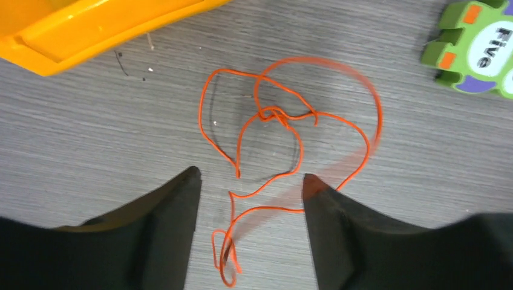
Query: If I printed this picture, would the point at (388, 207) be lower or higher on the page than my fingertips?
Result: The point at (388, 207) is lower in the picture.
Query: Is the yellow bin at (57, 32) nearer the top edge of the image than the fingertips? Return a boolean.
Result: True.
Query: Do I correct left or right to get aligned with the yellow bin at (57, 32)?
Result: To reach the yellow bin, the hand has to go left.
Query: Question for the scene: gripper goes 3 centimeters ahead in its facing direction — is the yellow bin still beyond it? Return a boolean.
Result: True
